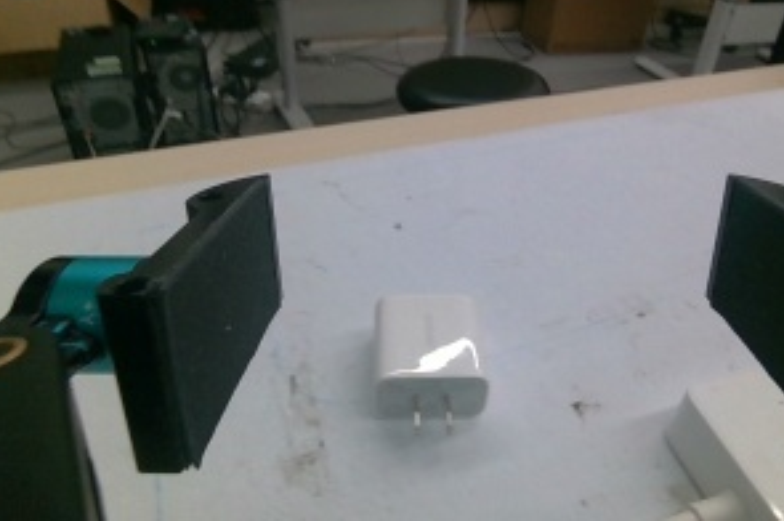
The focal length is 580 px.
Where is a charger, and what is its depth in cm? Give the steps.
Location: (429, 381)
Edges: (431, 296), (431, 416)
Span in pixels = 416 - 296 = 120 px
True span ≈ 5.2 cm
Distance from the camera = focal length * true span / span in pixels = 580 * 5.2 / 120 = 25.1 cm
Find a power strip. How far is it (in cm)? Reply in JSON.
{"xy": [748, 447], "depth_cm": 21.0}
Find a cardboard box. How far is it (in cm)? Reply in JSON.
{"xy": [591, 1], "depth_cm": 255.0}
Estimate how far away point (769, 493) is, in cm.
19.6
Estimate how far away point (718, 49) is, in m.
2.186
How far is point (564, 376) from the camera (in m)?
0.270
